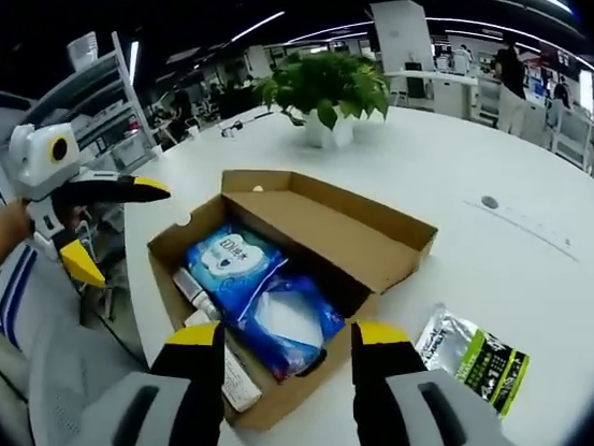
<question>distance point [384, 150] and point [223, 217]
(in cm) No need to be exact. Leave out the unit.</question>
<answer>44</answer>
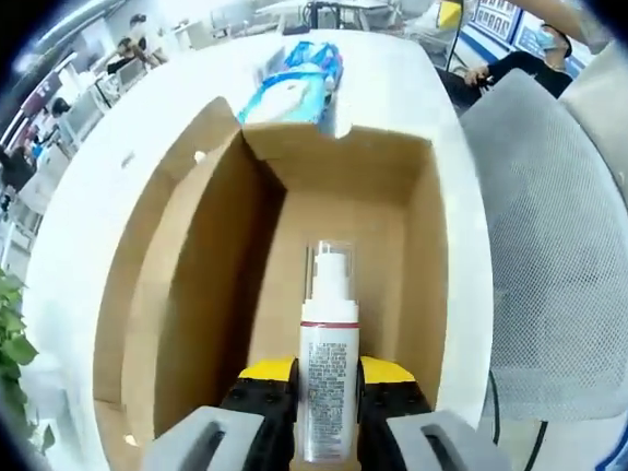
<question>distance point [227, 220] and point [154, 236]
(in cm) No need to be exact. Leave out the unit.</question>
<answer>14</answer>
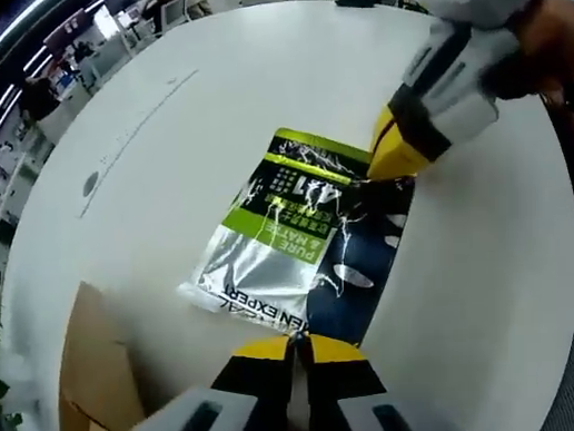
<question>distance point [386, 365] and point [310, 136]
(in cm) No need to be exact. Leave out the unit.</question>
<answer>18</answer>
